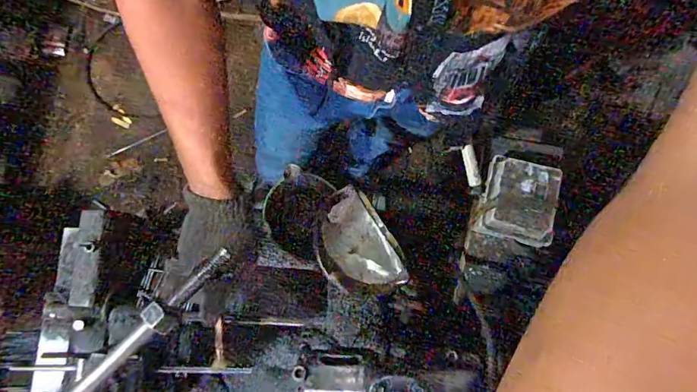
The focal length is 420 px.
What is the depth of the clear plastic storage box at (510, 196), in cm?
66.1
